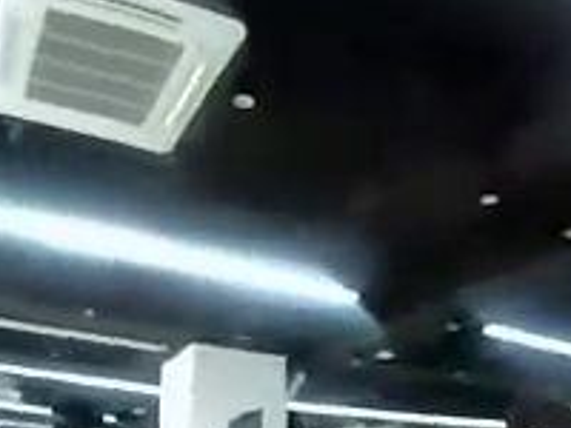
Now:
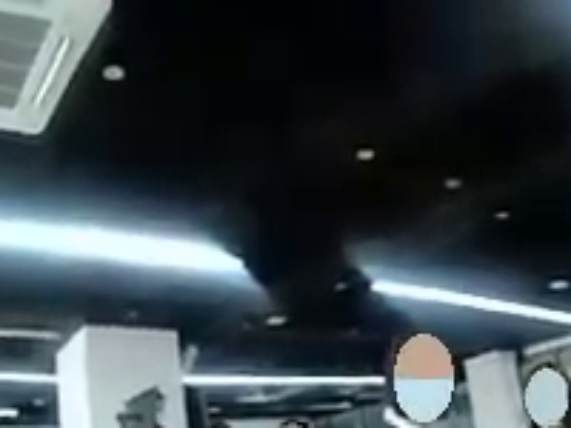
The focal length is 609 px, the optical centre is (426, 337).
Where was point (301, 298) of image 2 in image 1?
[411, 336]
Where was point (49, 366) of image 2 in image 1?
[154, 378]
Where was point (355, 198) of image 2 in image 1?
[473, 242]
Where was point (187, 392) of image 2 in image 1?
[289, 417]
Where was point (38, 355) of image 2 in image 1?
[144, 366]
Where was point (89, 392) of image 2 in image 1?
[193, 407]
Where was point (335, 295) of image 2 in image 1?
[446, 336]
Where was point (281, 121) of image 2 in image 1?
[405, 160]
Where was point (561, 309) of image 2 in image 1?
out of view
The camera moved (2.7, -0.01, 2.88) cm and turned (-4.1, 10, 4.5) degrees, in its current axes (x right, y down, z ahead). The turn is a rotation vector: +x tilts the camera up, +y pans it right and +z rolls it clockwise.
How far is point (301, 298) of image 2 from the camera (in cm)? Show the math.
In image 1: (411, 336)
Lens distortion: small
Corrected for the turn = (411, 336) rotated by (4.1, -10, -4.5) degrees = (301, 297)
Disparity in y = 297 - 298 = -1 px, too small to triangulate
Depth by eye: about 532.3 cm
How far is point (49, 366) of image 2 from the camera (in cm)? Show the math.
In image 1: (154, 378)
Lens distortion: too large to triangulate
Depth by eye: about 544.5 cm
